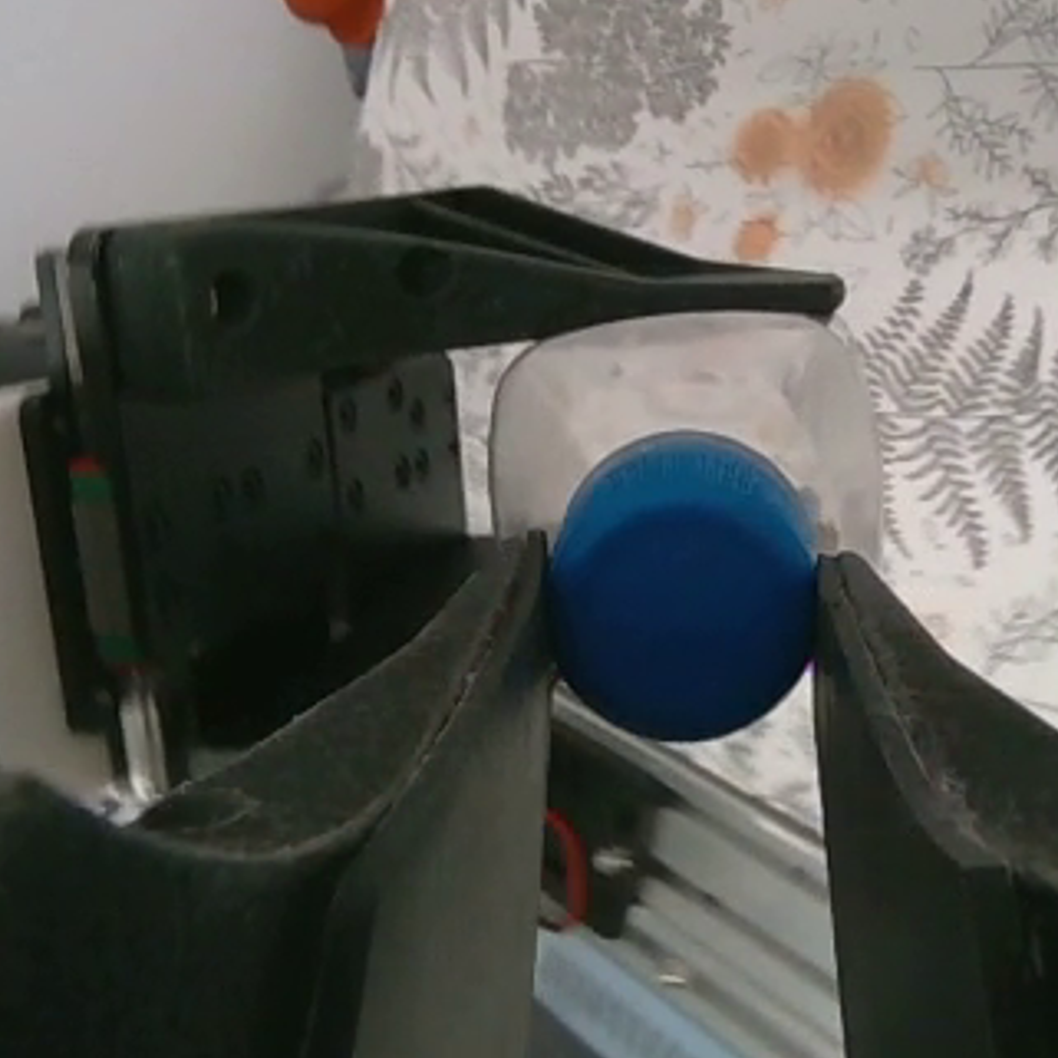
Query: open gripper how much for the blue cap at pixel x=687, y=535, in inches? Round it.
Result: 1 in
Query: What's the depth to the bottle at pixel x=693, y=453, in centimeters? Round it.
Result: 14 cm
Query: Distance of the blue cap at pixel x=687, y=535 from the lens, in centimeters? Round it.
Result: 13 cm
